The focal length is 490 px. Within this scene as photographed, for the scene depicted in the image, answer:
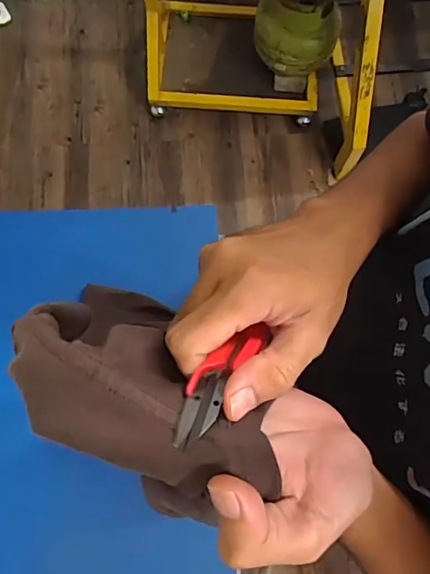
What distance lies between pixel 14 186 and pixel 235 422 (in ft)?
5.062

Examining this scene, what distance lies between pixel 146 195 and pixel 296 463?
1502 mm

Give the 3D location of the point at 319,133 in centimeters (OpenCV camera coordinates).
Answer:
(35.6, -52.6, 162.2)

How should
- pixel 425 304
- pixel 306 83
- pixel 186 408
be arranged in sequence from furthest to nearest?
pixel 306 83
pixel 425 304
pixel 186 408

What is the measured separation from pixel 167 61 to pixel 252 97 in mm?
302

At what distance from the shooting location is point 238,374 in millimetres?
222

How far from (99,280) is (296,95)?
109.8 cm

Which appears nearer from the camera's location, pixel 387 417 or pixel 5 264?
pixel 387 417

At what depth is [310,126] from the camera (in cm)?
161.6

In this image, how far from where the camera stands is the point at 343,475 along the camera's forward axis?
8.69 inches

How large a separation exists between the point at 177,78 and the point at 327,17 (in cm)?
51.4

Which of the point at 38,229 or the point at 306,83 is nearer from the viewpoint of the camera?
the point at 38,229

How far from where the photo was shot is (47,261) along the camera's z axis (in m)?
0.750

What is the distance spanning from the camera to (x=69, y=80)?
1704mm

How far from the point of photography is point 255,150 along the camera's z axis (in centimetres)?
163.1

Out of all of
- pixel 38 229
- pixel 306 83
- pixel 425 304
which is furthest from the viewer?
pixel 306 83

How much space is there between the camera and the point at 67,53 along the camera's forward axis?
5.647 ft

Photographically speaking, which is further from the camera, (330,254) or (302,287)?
(330,254)

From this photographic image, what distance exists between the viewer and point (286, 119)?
1600mm

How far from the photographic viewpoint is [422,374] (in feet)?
1.005

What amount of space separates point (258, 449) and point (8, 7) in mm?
1999

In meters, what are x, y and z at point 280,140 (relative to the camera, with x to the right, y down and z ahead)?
(0.225, -0.503, 1.627)

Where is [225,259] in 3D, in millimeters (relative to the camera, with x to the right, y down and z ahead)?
(6, -14, 241)
